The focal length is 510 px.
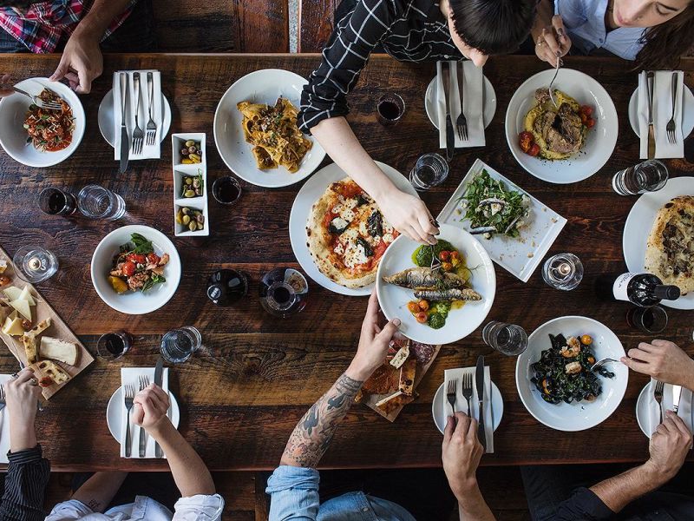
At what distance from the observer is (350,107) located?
7.62ft

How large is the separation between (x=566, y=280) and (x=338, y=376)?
43.6 inches

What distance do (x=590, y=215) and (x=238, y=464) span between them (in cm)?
197

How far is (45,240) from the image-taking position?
7.47 feet

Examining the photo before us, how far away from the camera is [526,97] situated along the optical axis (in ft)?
7.65

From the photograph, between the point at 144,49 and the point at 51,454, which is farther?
the point at 144,49

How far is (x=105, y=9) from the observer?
239 cm

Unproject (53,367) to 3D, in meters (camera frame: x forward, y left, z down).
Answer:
(2.21, 1.29, 0.47)

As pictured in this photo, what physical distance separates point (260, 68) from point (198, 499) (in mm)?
1929

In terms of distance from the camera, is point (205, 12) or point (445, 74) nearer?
point (445, 74)

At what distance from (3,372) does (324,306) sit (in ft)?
4.81

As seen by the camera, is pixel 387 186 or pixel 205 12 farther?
pixel 205 12

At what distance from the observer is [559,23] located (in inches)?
86.6

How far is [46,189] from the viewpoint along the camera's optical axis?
2223 millimetres

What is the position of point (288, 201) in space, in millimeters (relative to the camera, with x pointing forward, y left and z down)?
(2322, 268, -267)

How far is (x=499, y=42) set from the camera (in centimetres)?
160

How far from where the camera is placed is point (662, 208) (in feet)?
7.68

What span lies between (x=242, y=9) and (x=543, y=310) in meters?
2.14

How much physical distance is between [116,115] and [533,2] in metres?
1.74

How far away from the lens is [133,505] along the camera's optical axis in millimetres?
2579

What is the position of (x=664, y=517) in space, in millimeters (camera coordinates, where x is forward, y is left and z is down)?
(2413, -1483, 1204)
